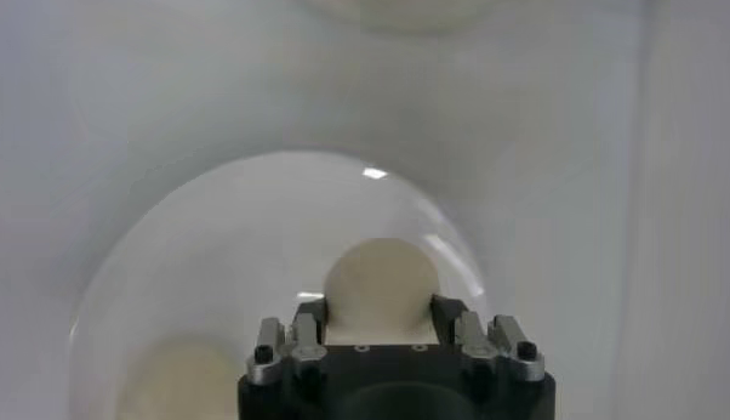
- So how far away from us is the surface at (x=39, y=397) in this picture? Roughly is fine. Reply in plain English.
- The photo places the surface at (x=39, y=397) at a depth of 26 cm.
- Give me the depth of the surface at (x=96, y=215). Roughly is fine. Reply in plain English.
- The range from the camera to the surface at (x=96, y=215) is 28 cm.
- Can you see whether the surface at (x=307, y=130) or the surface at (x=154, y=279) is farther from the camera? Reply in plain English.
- Measured from the camera, the farther of the surface at (x=307, y=130) and the surface at (x=154, y=279) is the surface at (x=307, y=130).
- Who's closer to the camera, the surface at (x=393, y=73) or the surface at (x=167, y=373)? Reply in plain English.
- From the camera's viewpoint, the closer of the surface at (x=393, y=73) and the surface at (x=167, y=373) is the surface at (x=167, y=373).
